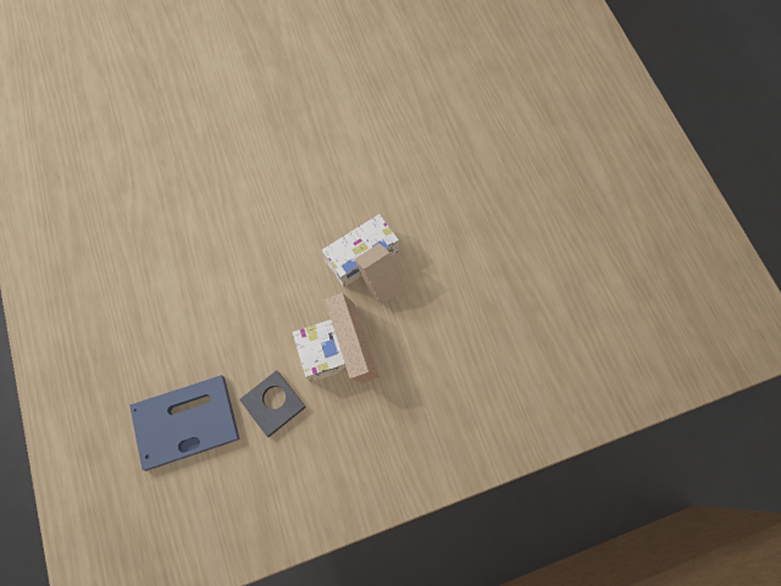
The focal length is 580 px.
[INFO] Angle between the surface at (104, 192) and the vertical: 90°
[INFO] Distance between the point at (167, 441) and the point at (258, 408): 13.9 centimetres
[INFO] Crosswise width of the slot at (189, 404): 1.4 centimetres
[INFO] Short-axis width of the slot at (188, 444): 1.8 centimetres
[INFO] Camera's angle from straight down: 18°
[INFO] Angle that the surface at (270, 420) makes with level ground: 0°
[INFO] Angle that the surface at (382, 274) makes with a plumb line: 34°
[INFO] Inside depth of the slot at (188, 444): 1.3 centimetres
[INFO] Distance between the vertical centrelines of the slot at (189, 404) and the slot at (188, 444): 5.9 centimetres
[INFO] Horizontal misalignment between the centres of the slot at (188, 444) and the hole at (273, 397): 14.0 centimetres
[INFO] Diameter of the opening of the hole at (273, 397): 3.6 centimetres
